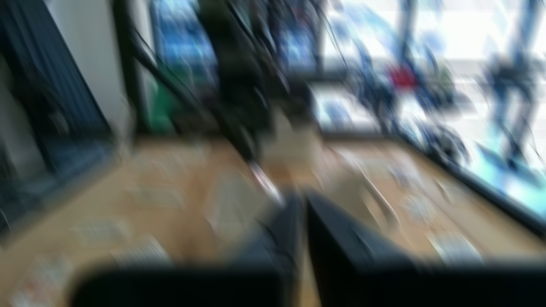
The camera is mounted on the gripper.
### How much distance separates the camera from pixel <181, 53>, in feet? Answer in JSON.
{"result_ft": 11.7}

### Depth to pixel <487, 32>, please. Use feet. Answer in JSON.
{"result_ft": 11.2}

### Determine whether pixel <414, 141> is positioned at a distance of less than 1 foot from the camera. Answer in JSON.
{"result": false}

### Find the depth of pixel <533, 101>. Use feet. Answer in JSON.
{"result_ft": 8.8}

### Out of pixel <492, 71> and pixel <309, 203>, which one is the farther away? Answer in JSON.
{"result": "pixel <492, 71>"}

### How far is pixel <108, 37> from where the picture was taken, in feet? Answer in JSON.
{"result_ft": 10.3}

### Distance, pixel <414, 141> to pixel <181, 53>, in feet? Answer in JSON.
{"result_ft": 11.4}

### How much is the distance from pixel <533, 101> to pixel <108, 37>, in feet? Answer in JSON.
{"result_ft": 15.0}

